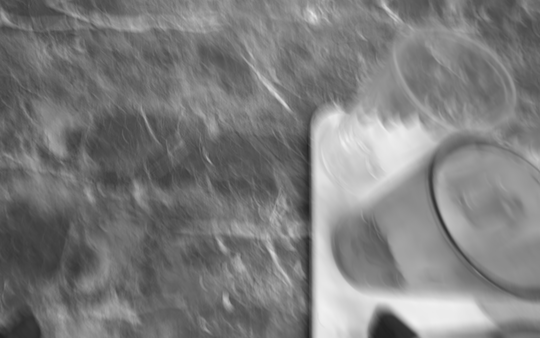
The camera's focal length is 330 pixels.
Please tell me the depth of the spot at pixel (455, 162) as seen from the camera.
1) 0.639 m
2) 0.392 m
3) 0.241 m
3
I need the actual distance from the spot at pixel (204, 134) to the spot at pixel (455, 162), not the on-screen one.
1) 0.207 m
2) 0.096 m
1
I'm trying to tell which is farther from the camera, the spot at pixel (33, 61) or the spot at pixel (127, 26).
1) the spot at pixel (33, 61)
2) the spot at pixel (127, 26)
2
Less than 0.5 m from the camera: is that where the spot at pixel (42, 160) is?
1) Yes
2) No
1
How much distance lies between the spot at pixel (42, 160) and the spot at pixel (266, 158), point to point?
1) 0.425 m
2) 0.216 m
2
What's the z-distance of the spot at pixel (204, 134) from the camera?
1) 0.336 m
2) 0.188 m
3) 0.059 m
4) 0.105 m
1
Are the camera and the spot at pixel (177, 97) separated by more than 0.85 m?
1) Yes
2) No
2
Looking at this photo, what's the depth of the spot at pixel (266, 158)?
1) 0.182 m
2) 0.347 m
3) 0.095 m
2
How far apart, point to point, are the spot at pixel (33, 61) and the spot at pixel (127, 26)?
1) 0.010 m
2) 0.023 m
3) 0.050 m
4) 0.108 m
4
